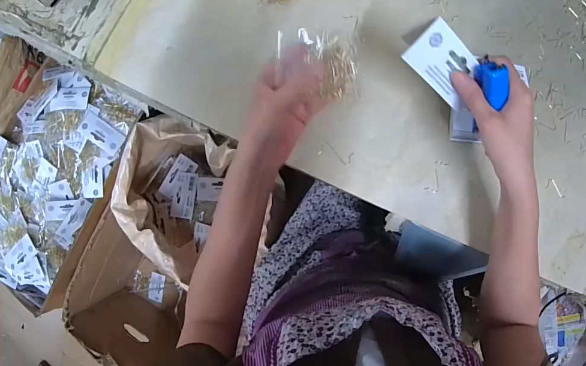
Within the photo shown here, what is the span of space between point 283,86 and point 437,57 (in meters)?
0.155

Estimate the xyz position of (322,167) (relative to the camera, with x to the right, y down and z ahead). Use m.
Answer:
(0.033, -0.018, 0.418)

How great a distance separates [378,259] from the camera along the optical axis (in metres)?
0.554

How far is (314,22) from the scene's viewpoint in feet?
1.368

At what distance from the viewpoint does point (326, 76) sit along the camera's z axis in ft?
1.198

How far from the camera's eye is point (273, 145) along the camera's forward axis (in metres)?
0.367

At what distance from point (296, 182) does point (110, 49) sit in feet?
1.345

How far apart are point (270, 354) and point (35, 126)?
0.722 metres

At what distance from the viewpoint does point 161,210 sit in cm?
79.3

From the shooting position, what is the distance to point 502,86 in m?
0.279

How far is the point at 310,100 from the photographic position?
0.375m

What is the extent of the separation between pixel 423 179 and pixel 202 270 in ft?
0.888

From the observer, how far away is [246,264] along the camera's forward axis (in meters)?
0.396

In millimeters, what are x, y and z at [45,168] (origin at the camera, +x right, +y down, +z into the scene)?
(-532, -15, 658)

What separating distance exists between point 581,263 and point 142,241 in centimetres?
71.7

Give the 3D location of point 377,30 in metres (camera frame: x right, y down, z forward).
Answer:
(0.104, -0.187, 0.417)

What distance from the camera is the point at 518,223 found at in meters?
0.299

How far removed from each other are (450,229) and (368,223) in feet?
0.709
